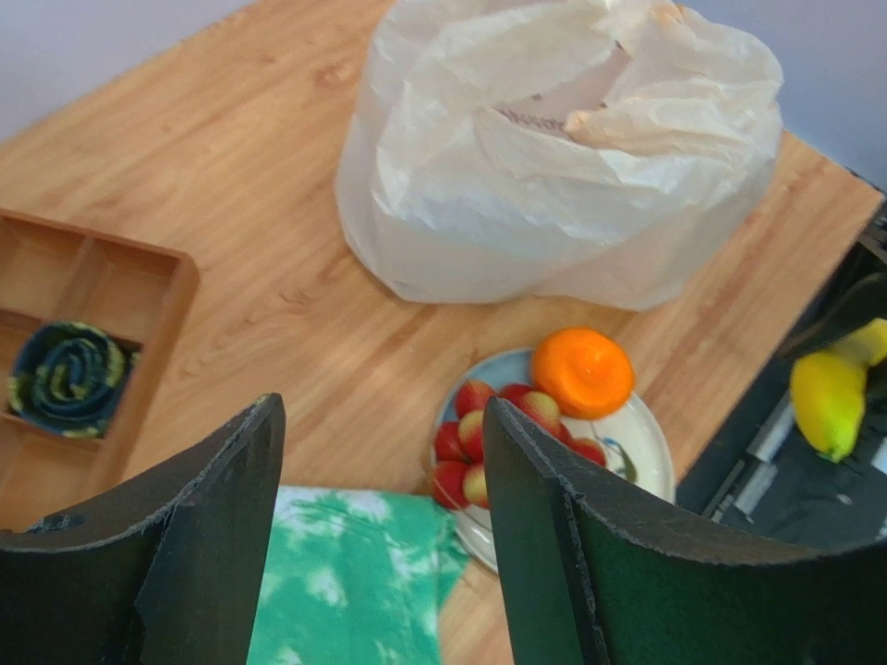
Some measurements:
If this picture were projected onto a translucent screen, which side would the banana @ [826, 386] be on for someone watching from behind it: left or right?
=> Left.
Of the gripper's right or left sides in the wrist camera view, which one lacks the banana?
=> Left.
